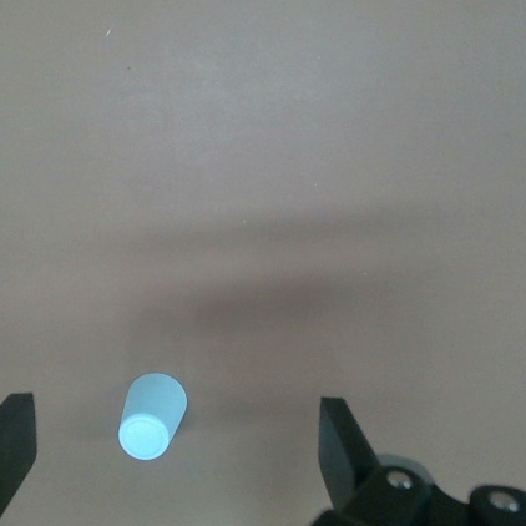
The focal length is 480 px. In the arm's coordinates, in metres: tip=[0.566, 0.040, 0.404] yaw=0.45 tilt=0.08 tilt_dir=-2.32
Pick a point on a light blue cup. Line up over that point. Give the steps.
Light blue cup: at (151, 418)
Where the gripper would land: (226, 232)
Error right in the picture ≈ -0.080 m
Error up in the picture ≈ -0.193 m
Picture right, in the arm's axes = (cos(yaw), sin(yaw)) = (cos(0.45), sin(0.45)) = (0.900, 0.435)
Picture up, in the arm's axes = (-sin(yaw), cos(yaw)) = (-0.435, 0.900)
Move = error right × picture right + error up × picture up = -0.080 × (0.900, 0.435) + (-0.193) × (-0.435, 0.900) = (0.012, -0.209) m
Goal = tip + move = (0.566, 0.040) + (0.012, -0.209) = (0.578, -0.169) m
Distance to move = √(0.012² + (-0.209)²) = 0.209 m
Lined up before moving (within 0.02 m)? 0.209 ≥ 0.02, so no
